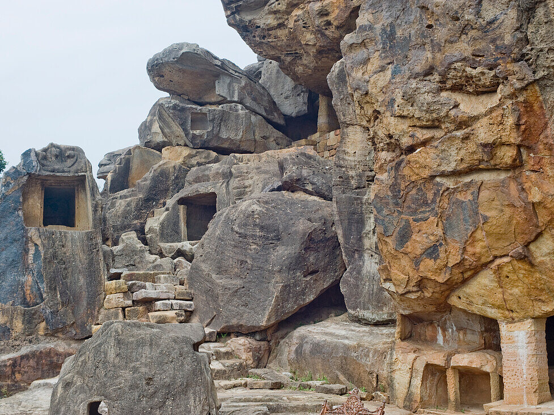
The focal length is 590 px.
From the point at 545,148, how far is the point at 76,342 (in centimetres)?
835

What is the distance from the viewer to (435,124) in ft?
25.3

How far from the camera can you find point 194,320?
11398 millimetres

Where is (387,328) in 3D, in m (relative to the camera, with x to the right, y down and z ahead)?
(1.91, 2.10, 10.20)

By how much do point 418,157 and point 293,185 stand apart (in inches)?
202

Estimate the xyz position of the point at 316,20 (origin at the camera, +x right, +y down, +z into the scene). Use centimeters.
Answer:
(93, -437, 1374)

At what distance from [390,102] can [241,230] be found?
449cm

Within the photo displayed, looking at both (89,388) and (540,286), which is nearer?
(89,388)

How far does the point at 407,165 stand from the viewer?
808 cm

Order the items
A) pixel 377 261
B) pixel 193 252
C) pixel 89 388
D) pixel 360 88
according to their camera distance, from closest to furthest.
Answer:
pixel 89 388 < pixel 360 88 < pixel 377 261 < pixel 193 252

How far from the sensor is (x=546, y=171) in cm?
685

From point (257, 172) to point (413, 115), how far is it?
24.2ft

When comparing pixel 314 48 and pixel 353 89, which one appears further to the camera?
pixel 314 48

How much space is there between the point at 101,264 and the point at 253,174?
16.3 feet

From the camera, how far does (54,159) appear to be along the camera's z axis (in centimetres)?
1153

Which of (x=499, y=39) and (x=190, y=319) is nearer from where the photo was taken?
(x=499, y=39)

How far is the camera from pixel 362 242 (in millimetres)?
10884

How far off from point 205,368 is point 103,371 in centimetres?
98

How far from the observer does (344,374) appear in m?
9.50

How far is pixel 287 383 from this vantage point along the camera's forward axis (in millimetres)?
9643

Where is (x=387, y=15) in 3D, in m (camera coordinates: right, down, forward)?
(1.57, -2.75, 8.41)

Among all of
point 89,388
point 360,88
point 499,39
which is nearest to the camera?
point 89,388

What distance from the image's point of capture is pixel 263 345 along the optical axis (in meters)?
10.9
